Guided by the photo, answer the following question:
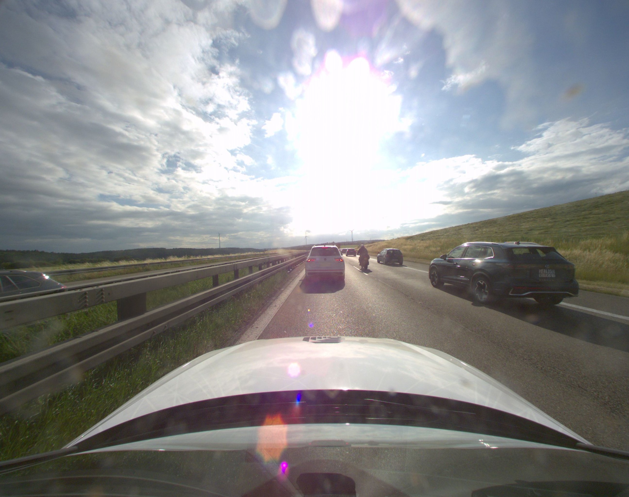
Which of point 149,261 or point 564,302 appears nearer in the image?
point 564,302

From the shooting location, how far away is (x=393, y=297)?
7004 millimetres

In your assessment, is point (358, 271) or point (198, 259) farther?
point (198, 259)

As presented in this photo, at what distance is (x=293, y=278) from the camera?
11858mm

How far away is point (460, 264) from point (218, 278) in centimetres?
701

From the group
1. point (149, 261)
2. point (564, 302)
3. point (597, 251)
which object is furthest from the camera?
point (149, 261)

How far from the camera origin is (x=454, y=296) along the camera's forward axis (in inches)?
277

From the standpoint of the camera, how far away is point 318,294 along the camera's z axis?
768cm

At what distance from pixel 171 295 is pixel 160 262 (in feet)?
73.3

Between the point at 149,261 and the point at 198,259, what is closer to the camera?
the point at 149,261

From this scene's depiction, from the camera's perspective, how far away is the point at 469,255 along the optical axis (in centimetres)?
713

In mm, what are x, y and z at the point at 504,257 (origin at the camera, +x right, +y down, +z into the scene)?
(4456, 243, 5658)

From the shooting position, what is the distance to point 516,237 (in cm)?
3128

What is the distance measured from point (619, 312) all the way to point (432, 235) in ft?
255

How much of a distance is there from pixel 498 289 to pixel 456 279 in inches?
70.8

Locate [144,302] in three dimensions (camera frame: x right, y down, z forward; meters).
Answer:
(-3.29, 1.02, 4.43)

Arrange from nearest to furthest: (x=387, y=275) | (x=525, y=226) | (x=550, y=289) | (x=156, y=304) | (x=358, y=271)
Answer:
1. (x=156, y=304)
2. (x=550, y=289)
3. (x=387, y=275)
4. (x=358, y=271)
5. (x=525, y=226)

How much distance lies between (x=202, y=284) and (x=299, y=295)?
9.37 feet

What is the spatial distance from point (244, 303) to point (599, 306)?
881 centimetres

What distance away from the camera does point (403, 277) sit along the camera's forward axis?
11.7 metres

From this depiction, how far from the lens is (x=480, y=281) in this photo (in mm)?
6338

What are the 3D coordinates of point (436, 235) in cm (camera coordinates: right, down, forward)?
(3686, -360, 7386)

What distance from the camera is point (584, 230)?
1126 inches
